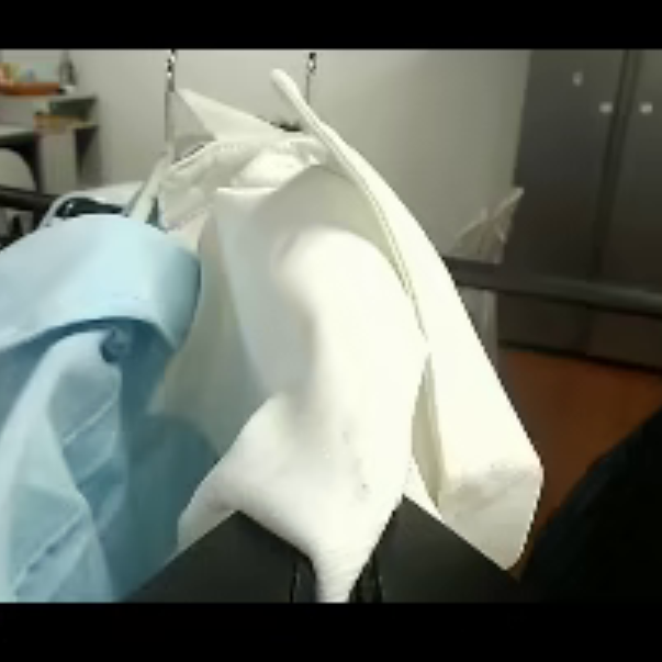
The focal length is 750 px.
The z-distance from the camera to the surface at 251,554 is 0.12 m.
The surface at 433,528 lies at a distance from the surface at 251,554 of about 0.03 m.
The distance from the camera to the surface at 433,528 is 0.13 m.
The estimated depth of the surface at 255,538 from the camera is 0.13 m.
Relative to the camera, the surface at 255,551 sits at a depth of 0.12 m.
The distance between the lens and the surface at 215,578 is 0.11 m.
